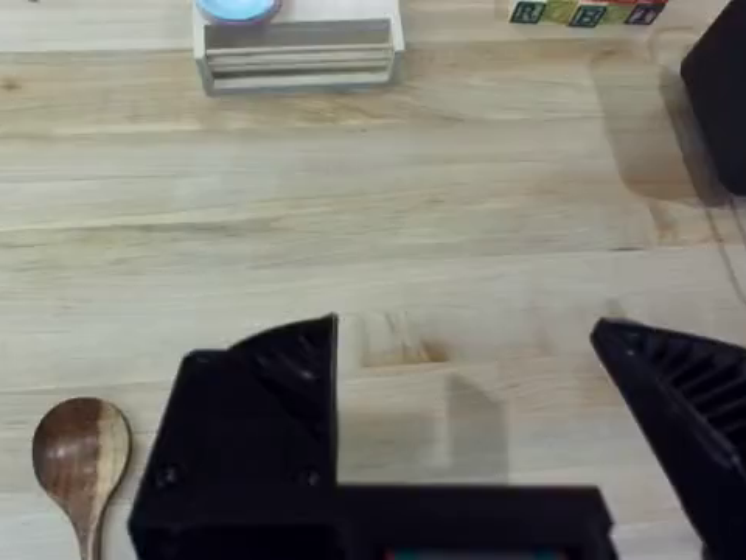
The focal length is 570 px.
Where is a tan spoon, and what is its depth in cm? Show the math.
Position in the image: (84, 433)
Endpoints: (32, 462), (116, 486)
Span in pixels = √((116 - 32)² + (486 - 462)²) = 87 px
True span ≈ 6.5 cm
Depth = focal length × true span / span in pixels = 570 × 6.5 / 87 = 42.6 cm
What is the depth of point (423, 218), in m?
0.512
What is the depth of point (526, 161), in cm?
53.4
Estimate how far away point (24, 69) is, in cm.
53.4
